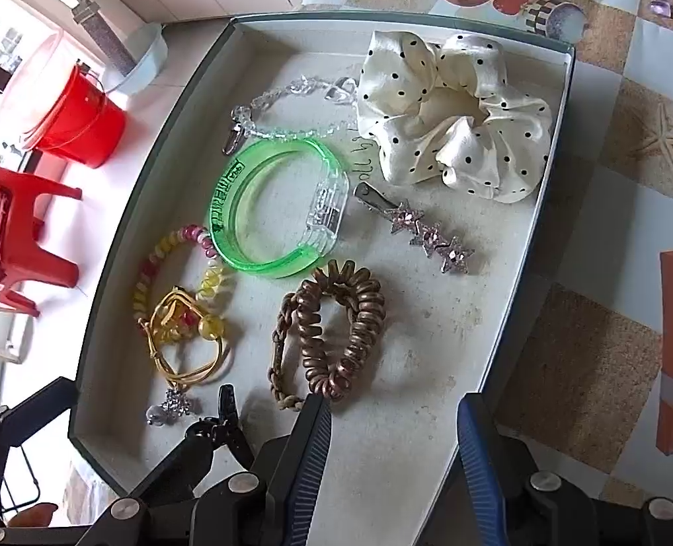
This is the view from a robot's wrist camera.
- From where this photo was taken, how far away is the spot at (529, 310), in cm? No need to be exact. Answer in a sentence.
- Measured from the camera, the spot at (529, 310) is 16 cm away.
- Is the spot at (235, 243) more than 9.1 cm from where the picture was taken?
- Yep
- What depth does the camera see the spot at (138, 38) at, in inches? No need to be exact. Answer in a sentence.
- The spot at (138, 38) lies at roughly 50 in from the camera.
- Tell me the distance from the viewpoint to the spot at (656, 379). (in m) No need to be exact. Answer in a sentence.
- The distance between the lens and the spot at (656, 379) is 0.13 m.
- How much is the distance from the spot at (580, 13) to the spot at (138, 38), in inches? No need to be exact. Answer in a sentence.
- The spot at (580, 13) and the spot at (138, 38) sit about 64 in from each other.
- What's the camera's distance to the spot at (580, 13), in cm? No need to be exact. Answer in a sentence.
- Seen from the camera, the spot at (580, 13) lies at a depth of 18 cm.
